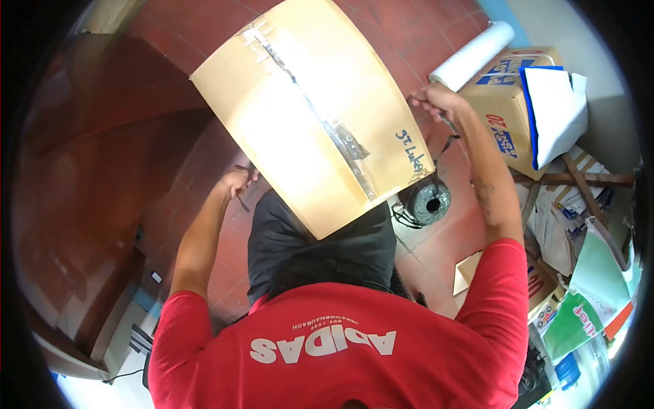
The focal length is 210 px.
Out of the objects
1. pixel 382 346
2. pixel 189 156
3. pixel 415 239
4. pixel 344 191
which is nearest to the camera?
pixel 382 346

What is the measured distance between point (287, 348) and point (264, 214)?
1.263 feet

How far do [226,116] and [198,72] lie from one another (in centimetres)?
11.7

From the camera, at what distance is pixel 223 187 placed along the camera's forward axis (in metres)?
0.435

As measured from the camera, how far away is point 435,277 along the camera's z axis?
0.934 meters

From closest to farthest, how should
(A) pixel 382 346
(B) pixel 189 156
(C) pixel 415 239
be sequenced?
(A) pixel 382 346
(B) pixel 189 156
(C) pixel 415 239

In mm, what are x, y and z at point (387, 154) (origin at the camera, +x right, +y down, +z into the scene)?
(107, -113, 367)

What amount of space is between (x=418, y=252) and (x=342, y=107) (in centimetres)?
70.6

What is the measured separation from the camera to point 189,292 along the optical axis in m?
0.250

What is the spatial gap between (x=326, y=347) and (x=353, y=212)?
274 millimetres

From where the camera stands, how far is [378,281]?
0.483m

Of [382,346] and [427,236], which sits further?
[427,236]

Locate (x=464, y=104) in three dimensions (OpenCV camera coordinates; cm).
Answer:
(24.0, -19.9, 27.8)

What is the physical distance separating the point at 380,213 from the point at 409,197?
13.9 centimetres

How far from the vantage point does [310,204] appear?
409 millimetres

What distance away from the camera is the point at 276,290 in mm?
417

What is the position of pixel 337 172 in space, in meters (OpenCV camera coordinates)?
(0.013, -0.078, 0.382)

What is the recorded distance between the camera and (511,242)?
19.9 centimetres

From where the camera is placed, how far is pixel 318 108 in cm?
32.4

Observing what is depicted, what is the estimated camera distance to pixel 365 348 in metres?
0.192

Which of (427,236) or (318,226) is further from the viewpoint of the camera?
(427,236)

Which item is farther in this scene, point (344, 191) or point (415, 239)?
point (415, 239)

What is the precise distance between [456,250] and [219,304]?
4.161 feet
